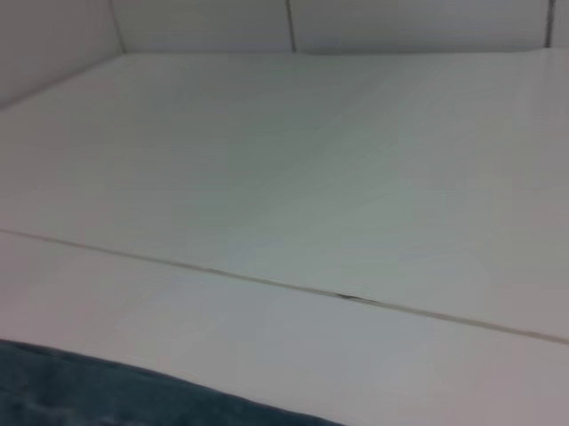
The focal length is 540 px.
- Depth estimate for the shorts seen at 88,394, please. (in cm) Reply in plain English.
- Relative to the camera, the shorts seen at 88,394 sits at a depth of 31.8 centimeters.
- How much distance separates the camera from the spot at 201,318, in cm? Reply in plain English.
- The camera is separated from the spot at 201,318 by 37.0 centimeters.
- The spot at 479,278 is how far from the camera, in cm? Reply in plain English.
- Looking through the camera, the spot at 479,278 is about 36.1 centimeters away.
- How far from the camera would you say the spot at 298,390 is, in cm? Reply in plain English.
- The spot at 298,390 appears at a camera distance of 30.2 centimeters.
